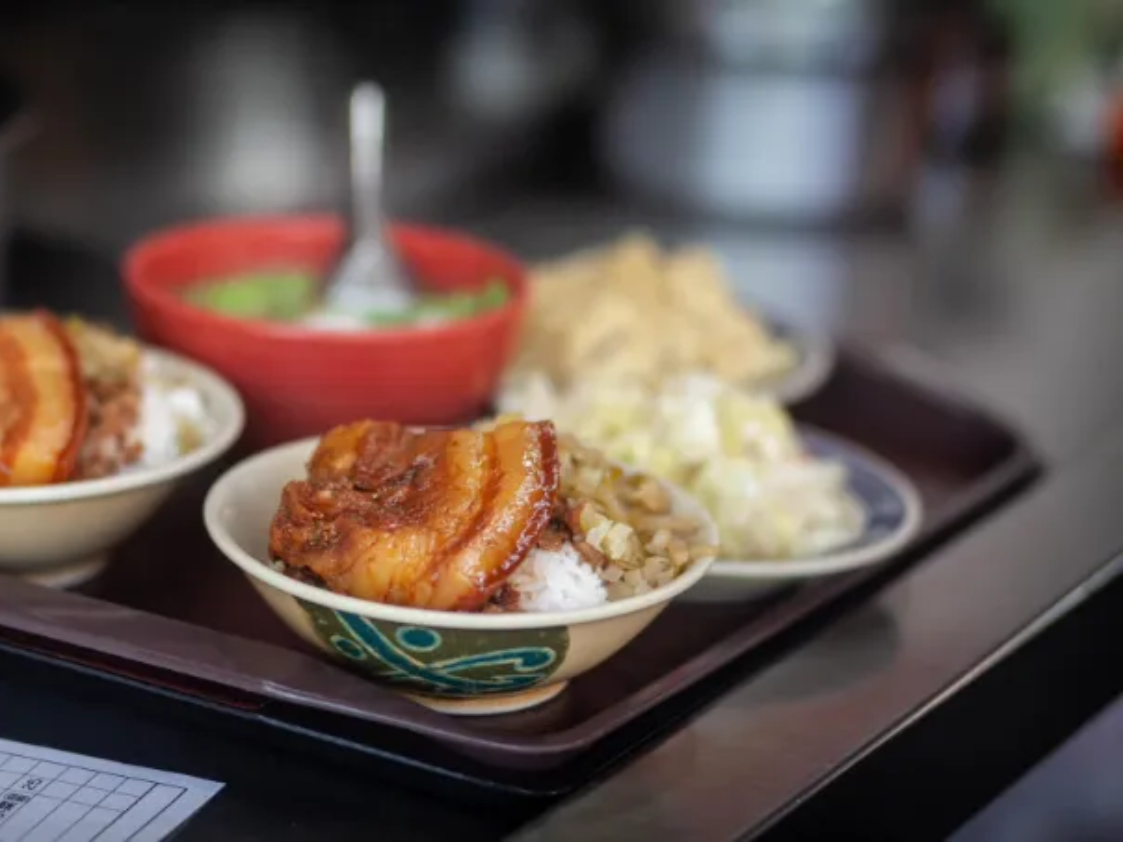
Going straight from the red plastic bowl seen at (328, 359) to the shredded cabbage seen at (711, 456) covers 11.9 centimeters.
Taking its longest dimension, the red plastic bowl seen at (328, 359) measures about 11.7 centimeters.
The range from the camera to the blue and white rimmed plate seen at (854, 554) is 69.1 centimeters.
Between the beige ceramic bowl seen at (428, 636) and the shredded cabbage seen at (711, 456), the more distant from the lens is the shredded cabbage.
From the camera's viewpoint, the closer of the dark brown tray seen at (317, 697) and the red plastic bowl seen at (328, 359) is the dark brown tray.
